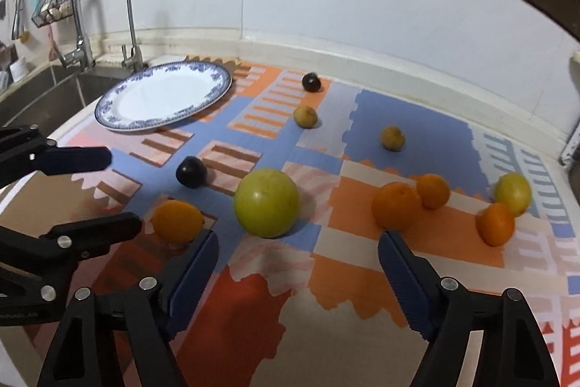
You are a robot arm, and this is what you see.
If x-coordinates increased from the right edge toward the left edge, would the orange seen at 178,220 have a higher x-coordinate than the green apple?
yes
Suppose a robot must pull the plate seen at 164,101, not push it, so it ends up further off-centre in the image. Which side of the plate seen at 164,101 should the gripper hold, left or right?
left
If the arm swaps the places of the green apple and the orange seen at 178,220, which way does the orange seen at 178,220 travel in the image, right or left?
right
